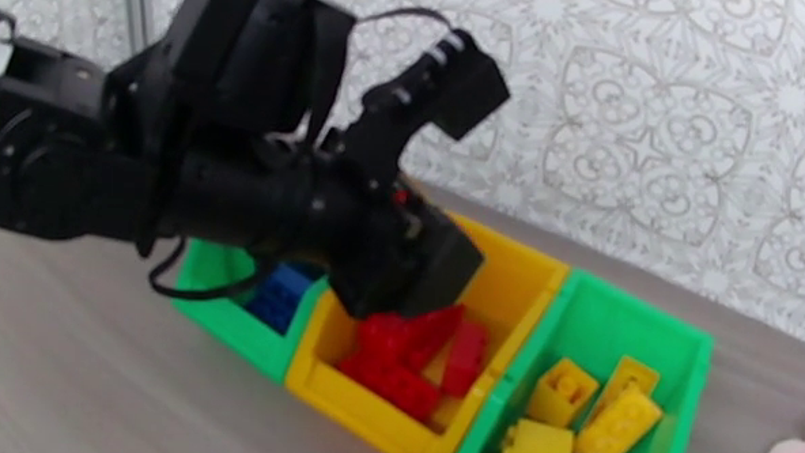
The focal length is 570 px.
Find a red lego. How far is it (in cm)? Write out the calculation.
Location: (465, 363)
Opposite edges: (455, 397), (477, 324)
Apparent span = sqrt((477 - 455)^2 + (397 - 324)^2) = 76 px
True span ≈ 5.6 cm
Depth = focal length * true span / apparent span = 570 * 5.6 / 76 = 42.0 cm
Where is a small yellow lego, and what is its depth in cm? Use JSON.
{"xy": [567, 387], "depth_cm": 36.4}
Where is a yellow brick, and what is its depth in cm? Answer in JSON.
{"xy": [631, 415], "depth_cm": 35.2}
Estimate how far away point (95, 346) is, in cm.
40.2
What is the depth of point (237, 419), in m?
0.371
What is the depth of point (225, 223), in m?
0.240
